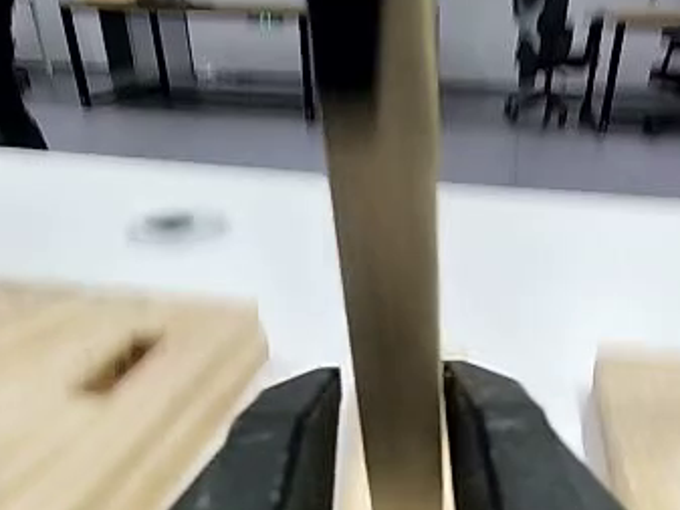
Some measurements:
Operator: Identify the one closer to the camera: the slim pale wooden crossbar at (384,226) or the spot at (481,347). Reply in plain English.
Robot: Should be the slim pale wooden crossbar at (384,226).
Operator: Need depth of the spot at (354,228) from the camera. Reply in plain English.
Robot: Somewhere near 7.5 centimeters.
Operator: Please tell me the depth of the spot at (388,287) as seen from the camera. Reply in plain English.
Robot: Close to 7.8 centimeters.
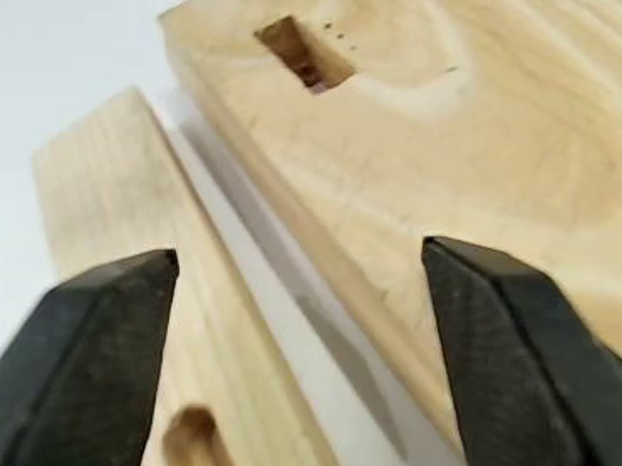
Operator: Identify the one closer to the camera: the spot at (565,210) or the spot at (602,64). Reply in plain English.
Robot: Should be the spot at (565,210).
Operator: Need depth of the spot at (237,36) from the camera. Reply in plain English.
Robot: Somewhere near 16.8 centimeters.
Operator: Please tell me the depth of the spot at (114,116) as seen from the camera. Reply in plain English.
Robot: Close to 17.6 centimeters.
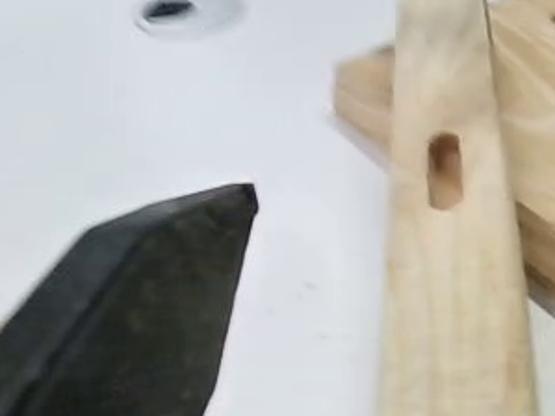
Operator: Identify the one closer to the camera: the loose leg at (451,309) or the spot at (140,374). Reply in plain English.
Robot: Should be the spot at (140,374).
Operator: Need depth of the spot at (422,106) from the camera. Reply in plain English.
Robot: Somewhere near 20.6 centimeters.
Operator: Please tell me the depth of the spot at (500,158) as seen from the camera. Reply in plain English.
Robot: Close to 17.7 centimeters.
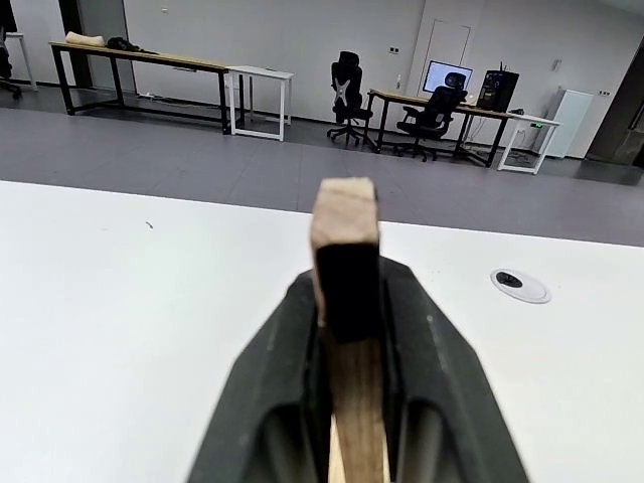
Operator: Identify the one closer to the camera: the spot at (355,185) or the spot at (492,410). Reply in plain English.
Robot: Should be the spot at (492,410).
Operator: Need depth of the spot at (149,375) from the camera. Reply in plain English.
Robot: Somewhere near 18.2 centimeters.
Operator: Please tell me the depth of the spot at (197,305) as seen from the camera. Reply in plain English.
Robot: Close to 23.1 centimeters.
